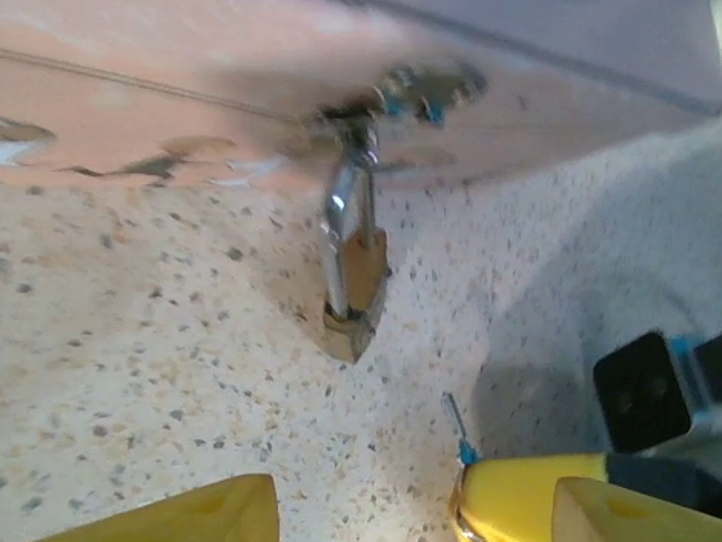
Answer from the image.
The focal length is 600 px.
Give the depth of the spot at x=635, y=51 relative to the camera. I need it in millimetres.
Approximately 127 mm.
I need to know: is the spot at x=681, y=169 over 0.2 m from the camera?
Yes.
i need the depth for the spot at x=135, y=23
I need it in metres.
Approximately 0.07 m.
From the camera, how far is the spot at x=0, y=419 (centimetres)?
Approximately 12 cm.
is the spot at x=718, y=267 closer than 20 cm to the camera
No.
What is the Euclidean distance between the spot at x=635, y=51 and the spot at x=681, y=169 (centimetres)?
Approximately 27 cm.
